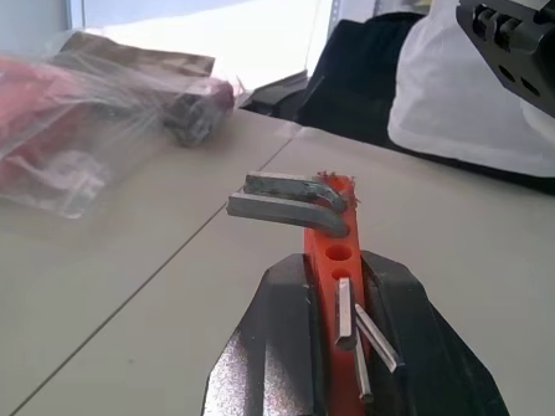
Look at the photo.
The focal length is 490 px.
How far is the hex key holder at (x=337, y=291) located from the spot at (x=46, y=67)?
54.7 cm
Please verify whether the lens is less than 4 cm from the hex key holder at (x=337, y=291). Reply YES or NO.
NO
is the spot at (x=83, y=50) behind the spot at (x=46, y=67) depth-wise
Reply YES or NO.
YES
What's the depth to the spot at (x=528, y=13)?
10.4 cm
